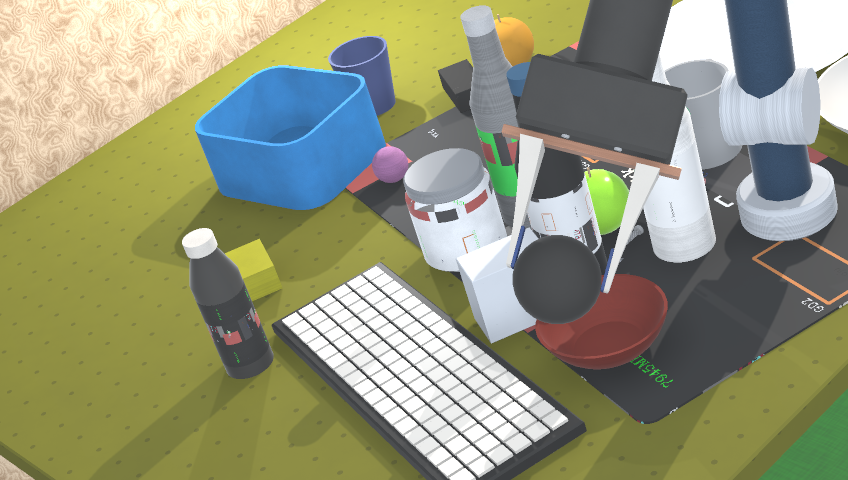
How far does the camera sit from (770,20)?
140.9cm

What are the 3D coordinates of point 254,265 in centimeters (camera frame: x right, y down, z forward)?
(-17.4, 2.6, 167.0)

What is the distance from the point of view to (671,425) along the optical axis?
1.35m

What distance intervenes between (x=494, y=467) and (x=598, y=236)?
27.2 cm

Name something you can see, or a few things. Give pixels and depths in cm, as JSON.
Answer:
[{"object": "ball", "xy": [390, 164], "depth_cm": 175.8}, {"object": "jar", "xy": [452, 206], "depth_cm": 156.1}]

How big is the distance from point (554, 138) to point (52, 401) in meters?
0.77

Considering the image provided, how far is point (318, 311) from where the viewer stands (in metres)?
1.60

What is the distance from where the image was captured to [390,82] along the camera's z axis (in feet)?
6.29

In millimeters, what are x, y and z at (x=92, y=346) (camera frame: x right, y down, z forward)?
(-343, 110, 1682)

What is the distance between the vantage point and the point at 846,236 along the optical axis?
4.885 feet

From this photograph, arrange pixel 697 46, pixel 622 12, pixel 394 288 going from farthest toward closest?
pixel 697 46
pixel 394 288
pixel 622 12

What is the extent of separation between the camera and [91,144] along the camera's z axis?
2043 mm

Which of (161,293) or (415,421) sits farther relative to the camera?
(161,293)

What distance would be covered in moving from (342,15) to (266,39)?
10.7 cm

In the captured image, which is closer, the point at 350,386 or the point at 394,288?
the point at 350,386

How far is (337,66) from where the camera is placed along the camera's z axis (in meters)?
1.89

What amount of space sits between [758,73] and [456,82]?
1.695ft

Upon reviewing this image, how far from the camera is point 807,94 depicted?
56.87 inches
